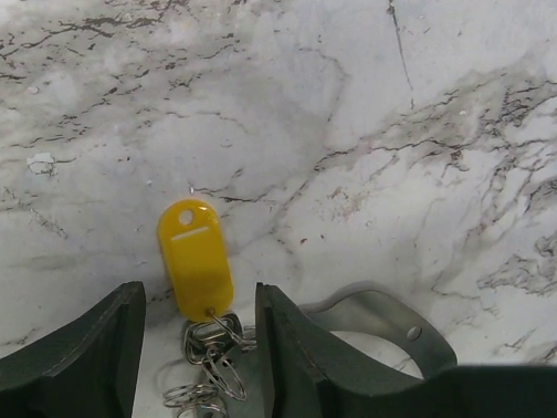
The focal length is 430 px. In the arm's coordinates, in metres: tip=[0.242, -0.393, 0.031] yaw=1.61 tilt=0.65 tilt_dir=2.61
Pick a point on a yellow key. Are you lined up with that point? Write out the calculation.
Yellow key: pixel (191, 241)
Where the gripper would land if lowered straight down: (189, 281)
Gap right in the picture: about 0.002 m
Gap up in the picture: about 0.015 m
Picture right, in the arm's axes = (cos(yaw), sin(yaw)) = (cos(1.61), sin(1.61)) = (-0.039, 0.999)
Picture up, in the arm's axes = (-sin(yaw), cos(yaw)) = (-0.999, -0.039)
Move = gap right * picture right + gap up * picture up = 0.002 * (-0.039, 0.999) + 0.015 * (-0.999, -0.039) = (-0.015, 0.001) m
New position = tip + move = (0.242, -0.393) + (-0.015, 0.001) = (0.227, -0.392) m
Distance to move = sqrt((-0.015)^2 + 0.001^2) = 0.015 m
Lined up (within 0.02 m)? 0.015 < 0.02, so yes
